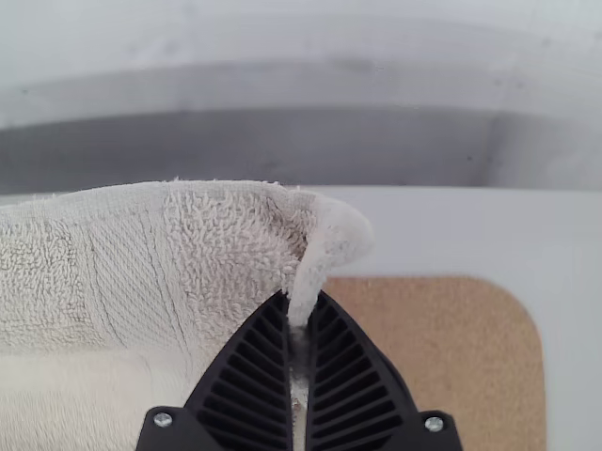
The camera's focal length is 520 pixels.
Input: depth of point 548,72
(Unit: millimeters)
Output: 513 mm
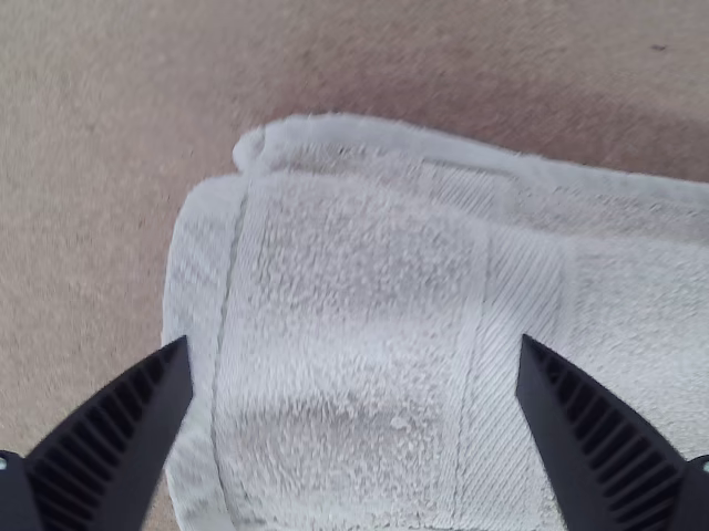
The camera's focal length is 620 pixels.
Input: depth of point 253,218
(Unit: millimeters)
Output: 174 mm
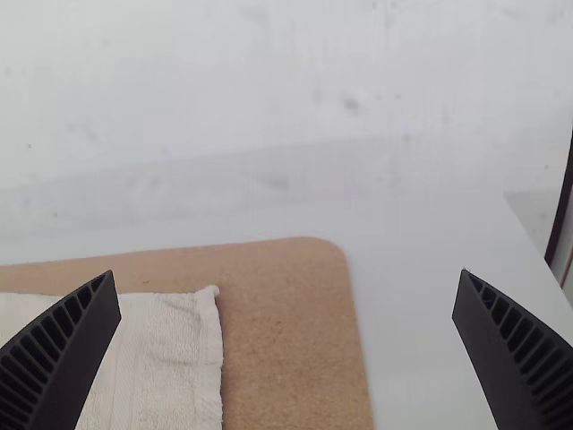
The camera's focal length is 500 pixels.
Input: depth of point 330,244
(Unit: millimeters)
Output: 439 mm
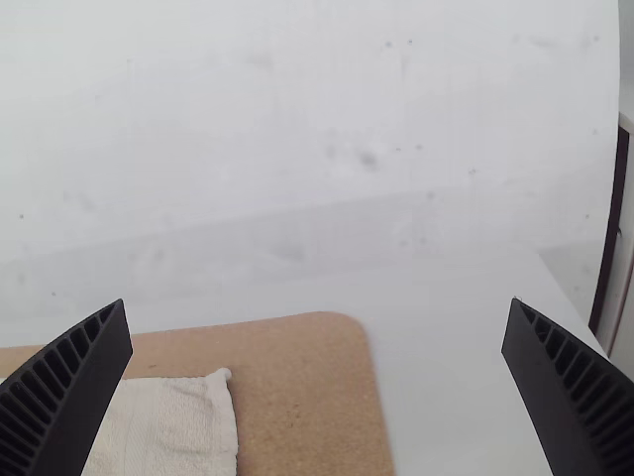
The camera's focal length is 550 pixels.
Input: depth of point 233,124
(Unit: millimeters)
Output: 695 mm
